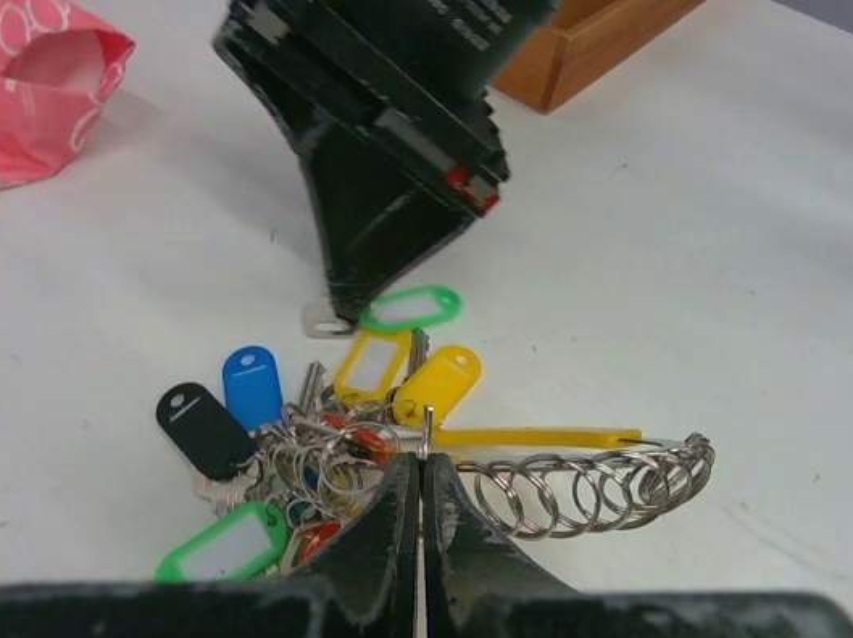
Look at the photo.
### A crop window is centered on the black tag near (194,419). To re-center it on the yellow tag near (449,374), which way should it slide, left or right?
Right.

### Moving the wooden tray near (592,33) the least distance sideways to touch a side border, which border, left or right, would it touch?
Right.

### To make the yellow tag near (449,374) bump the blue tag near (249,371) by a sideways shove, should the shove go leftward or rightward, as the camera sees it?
Leftward.

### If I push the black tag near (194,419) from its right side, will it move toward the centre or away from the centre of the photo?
Away from the centre.

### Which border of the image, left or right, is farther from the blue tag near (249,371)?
Right.

